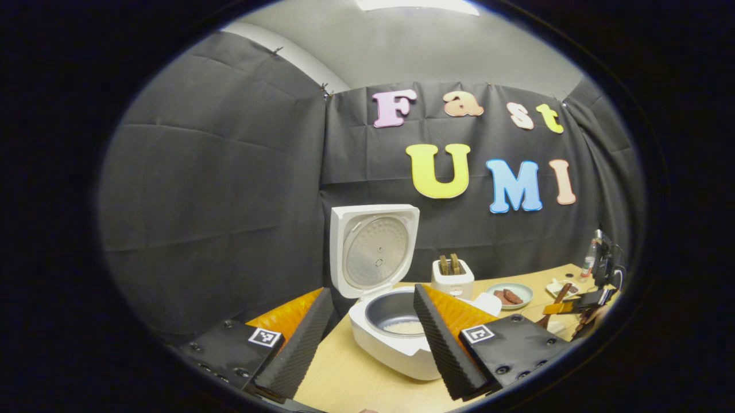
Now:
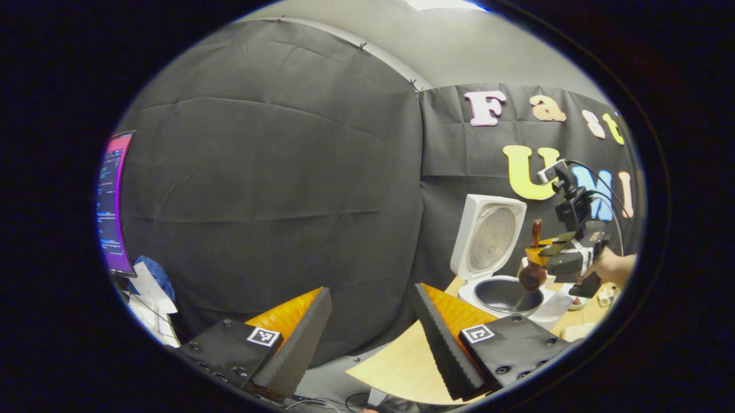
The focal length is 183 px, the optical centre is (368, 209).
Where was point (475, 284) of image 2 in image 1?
[369, 301]
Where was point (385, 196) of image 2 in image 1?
[278, 210]
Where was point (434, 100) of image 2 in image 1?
[341, 104]
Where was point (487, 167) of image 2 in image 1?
[389, 169]
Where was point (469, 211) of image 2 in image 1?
[335, 227]
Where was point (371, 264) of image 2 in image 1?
[276, 282]
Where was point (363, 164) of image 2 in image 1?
[250, 178]
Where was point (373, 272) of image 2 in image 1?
[280, 290]
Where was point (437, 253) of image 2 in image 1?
hidden
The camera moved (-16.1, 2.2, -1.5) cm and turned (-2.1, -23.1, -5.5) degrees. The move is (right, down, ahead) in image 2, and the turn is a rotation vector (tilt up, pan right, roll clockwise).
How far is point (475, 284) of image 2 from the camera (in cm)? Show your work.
Match in image 1: (369, 301)
Lens distortion: too large to triangulate
Depth by eye ~ 42.6 cm
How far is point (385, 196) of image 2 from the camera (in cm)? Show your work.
Match in image 1: (278, 210)
Lens distortion: too large to triangulate
Depth by eye ~ 91.1 cm
